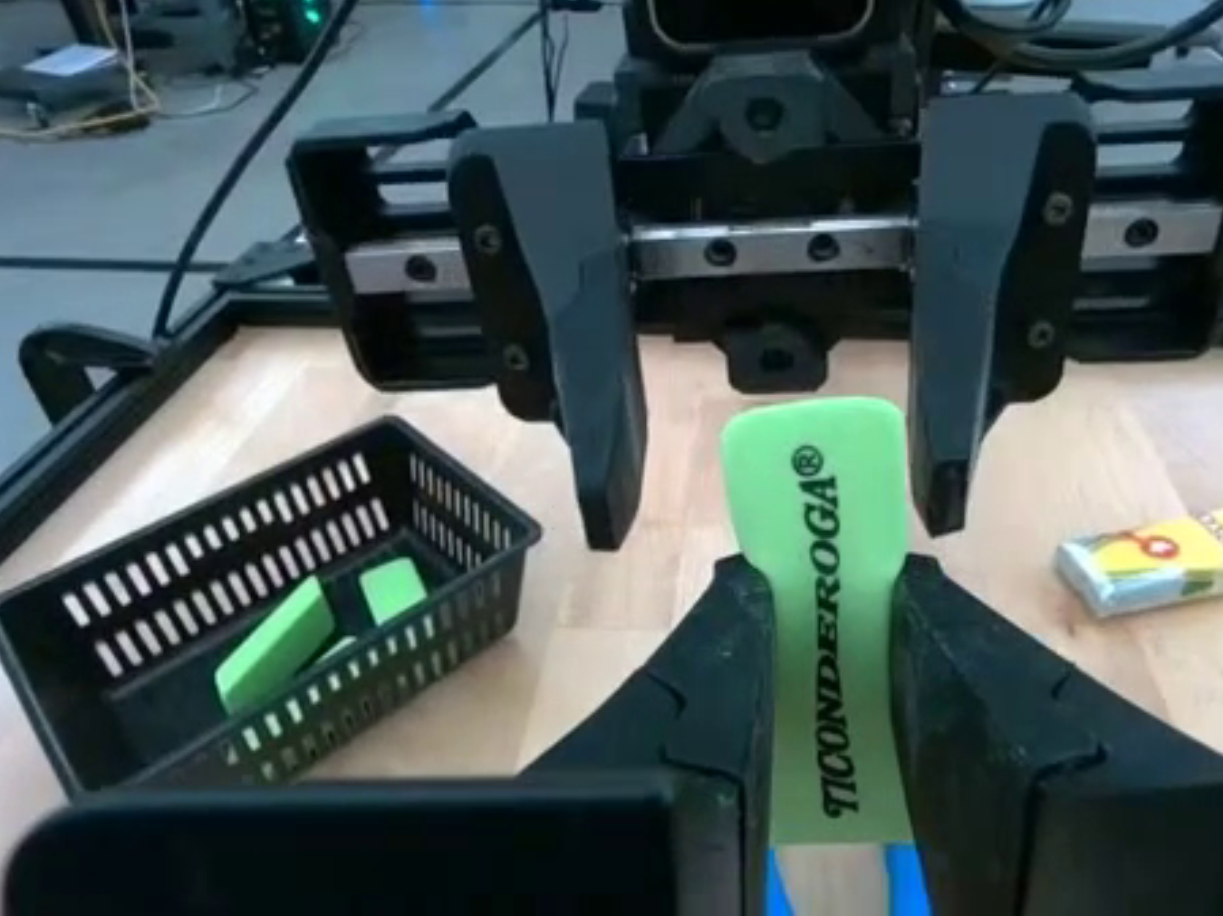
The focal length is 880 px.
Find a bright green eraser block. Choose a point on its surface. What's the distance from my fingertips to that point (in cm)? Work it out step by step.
Where the fingertips would meet: at (820, 593), depth ≈ 11.0 cm
Bright green eraser block: at (819, 506), depth ≈ 10.2 cm
Ahead = object depth - fingertip depth = 10.2 - 11.0 = -0.8 cm
Right of the fingertips ≈ -0.1 cm
Down from the fingertips ≈ -1.1 cm
Distance = √(ahead² + right² + down²) = √((-0.8)² + (-0.1)² + (-1.1)²) = 1.4 cm
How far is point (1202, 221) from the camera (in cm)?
16.2
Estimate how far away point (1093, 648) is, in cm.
34.4
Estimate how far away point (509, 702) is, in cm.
32.5
